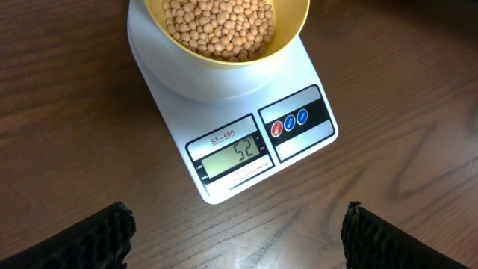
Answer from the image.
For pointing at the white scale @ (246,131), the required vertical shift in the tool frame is down.
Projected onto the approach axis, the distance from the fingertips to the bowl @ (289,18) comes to 5.7 inches.
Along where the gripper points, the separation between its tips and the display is 5.0 inches.
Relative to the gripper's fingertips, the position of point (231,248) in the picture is lower.
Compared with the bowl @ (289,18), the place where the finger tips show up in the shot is lower.
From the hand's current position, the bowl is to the right.
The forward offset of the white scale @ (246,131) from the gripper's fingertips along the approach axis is 5.2 inches.
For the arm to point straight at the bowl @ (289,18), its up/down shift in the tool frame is 2.8 inches up.
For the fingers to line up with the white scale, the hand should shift 0.2 inches to the right.
